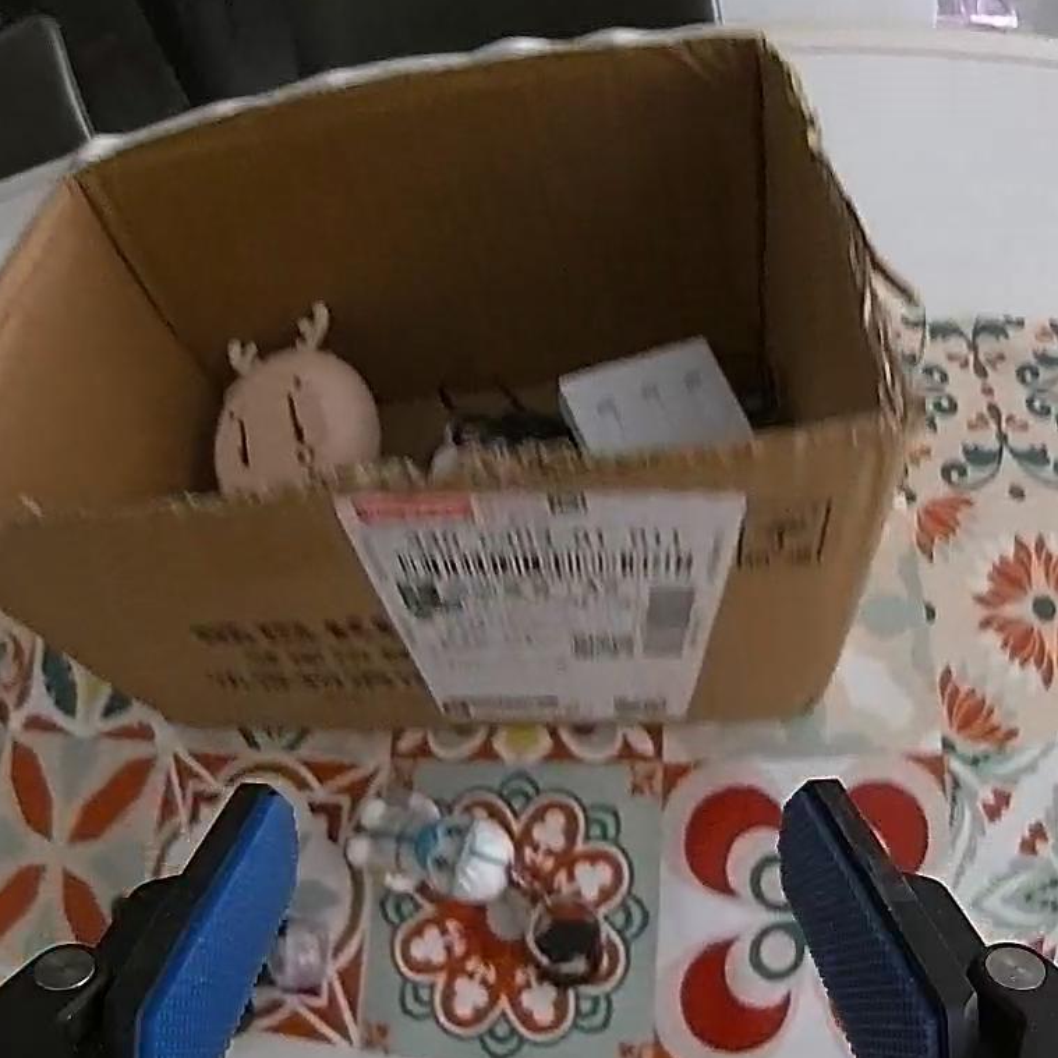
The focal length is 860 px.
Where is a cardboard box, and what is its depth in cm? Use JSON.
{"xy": [505, 216], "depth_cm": 26.6}
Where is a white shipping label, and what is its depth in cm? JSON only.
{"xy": [559, 605], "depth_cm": 19.1}
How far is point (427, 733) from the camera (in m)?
0.290
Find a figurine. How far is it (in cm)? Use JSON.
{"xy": [296, 417], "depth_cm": 29.3}
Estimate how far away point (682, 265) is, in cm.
28.0
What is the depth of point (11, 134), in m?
0.621
